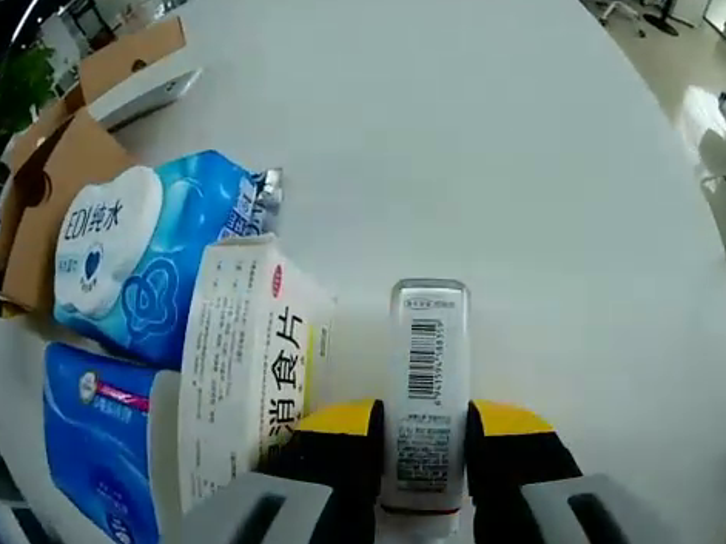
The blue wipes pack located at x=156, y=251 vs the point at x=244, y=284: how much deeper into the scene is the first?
about 2.7cm
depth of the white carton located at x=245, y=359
about 8.5cm
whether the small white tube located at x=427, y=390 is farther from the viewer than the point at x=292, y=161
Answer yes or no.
no
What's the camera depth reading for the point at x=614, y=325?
about 11.6cm
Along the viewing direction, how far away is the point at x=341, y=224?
about 16.8cm
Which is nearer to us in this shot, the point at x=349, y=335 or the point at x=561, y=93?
the point at x=349, y=335
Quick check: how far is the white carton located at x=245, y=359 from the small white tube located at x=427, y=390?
about 5.5cm
